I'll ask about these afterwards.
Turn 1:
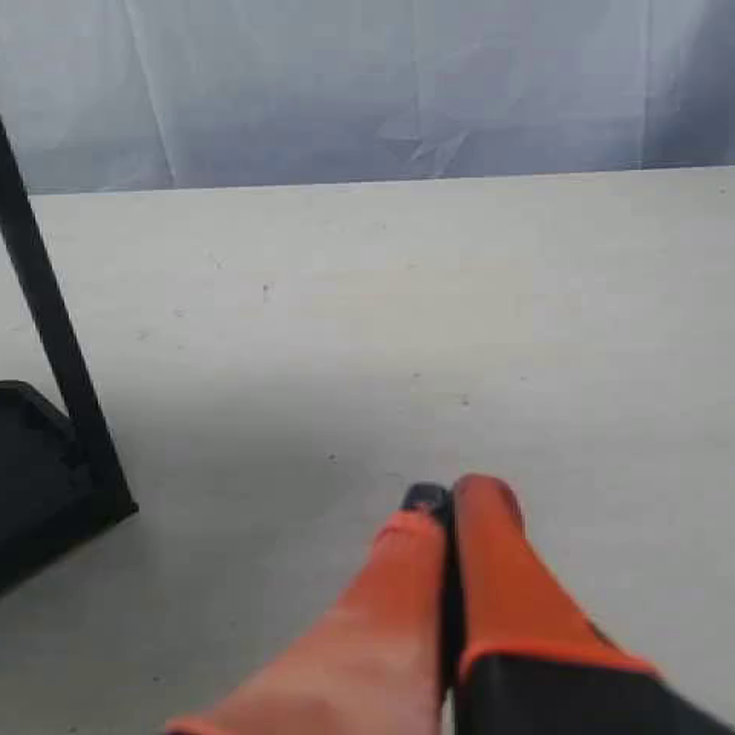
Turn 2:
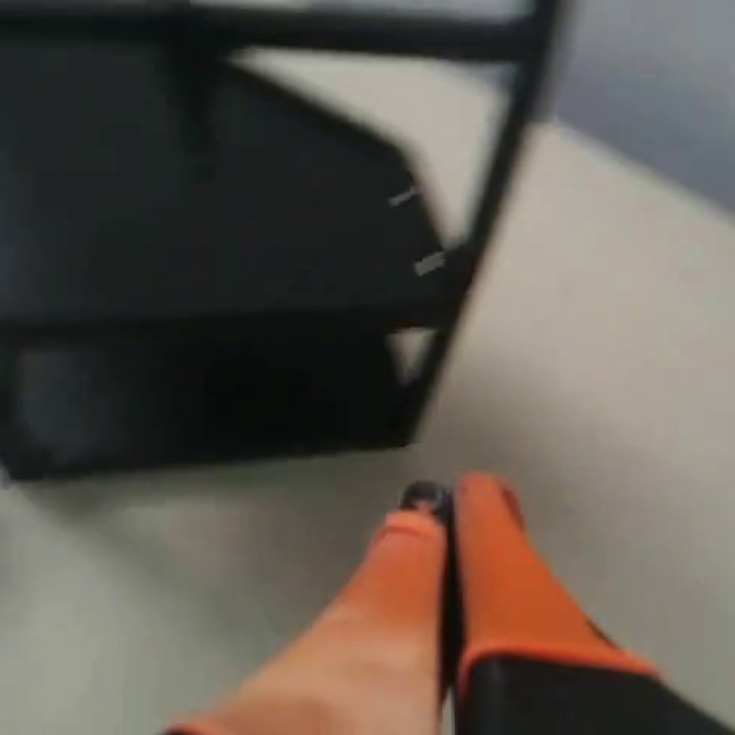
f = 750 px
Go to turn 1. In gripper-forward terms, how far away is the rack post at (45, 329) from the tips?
About 0.162 m
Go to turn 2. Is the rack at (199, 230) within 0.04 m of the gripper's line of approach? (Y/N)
N
